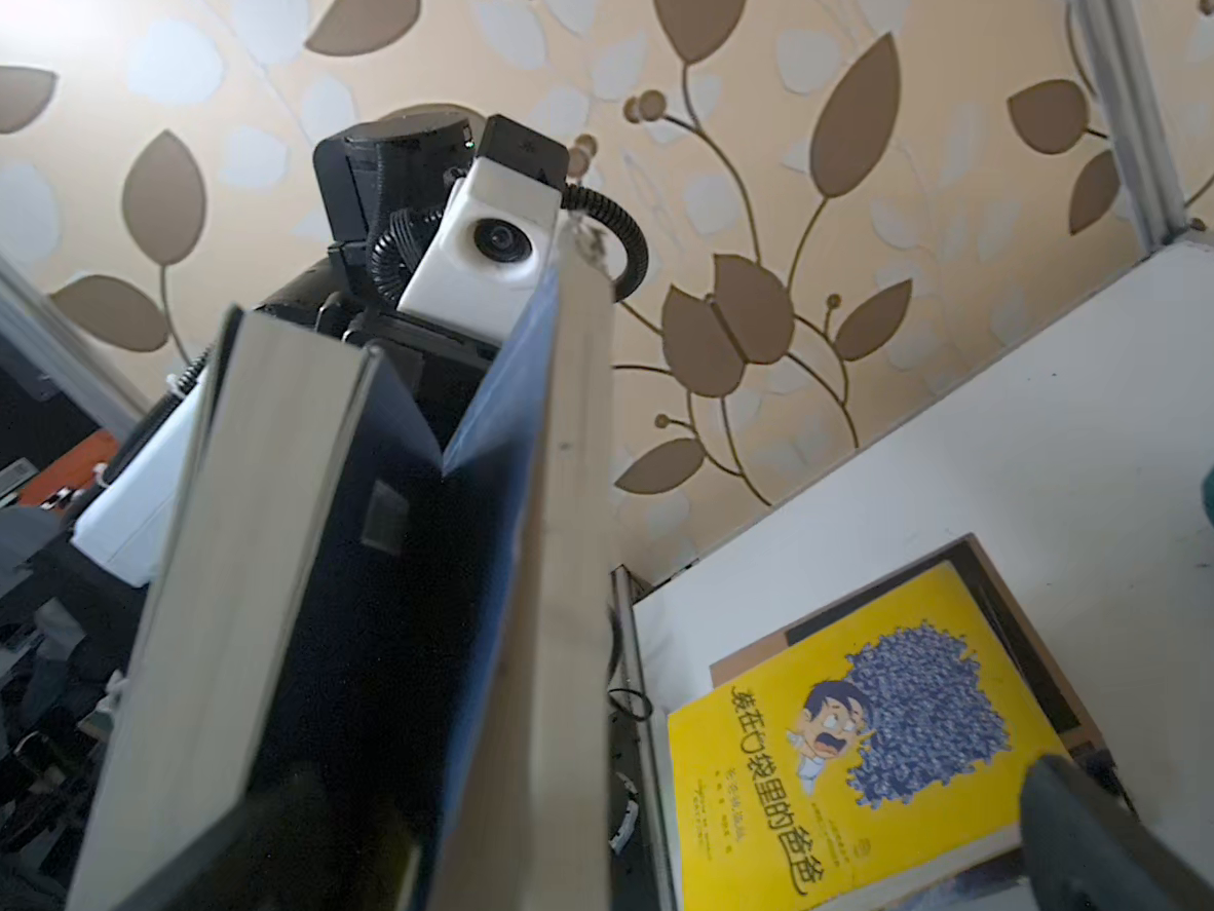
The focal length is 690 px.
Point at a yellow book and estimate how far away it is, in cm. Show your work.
Location: (857, 759)
Opposite edges: (682, 868), (1022, 679)
Span in pixels = √((1022 - 682)² + (868 - 679)²) = 389 px
Actual span ≈ 21.3 cm
Distance from the camera = focal length × actual span / span in pixels = 690 × 21.3 / 389 = 37.8 cm
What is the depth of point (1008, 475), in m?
0.621
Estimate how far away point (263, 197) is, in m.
0.668
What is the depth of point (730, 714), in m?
0.454
